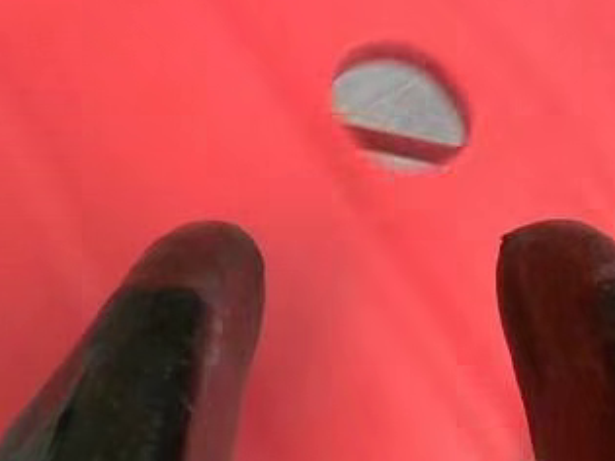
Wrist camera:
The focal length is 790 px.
pixel (555, 301) depth estimate	8.1cm
pixel (537, 424) depth estimate	9.0cm
pixel (174, 98) depth estimate	16.5cm
pixel (129, 362) depth estimate	6.5cm
pixel (192, 376) depth estimate	6.6cm
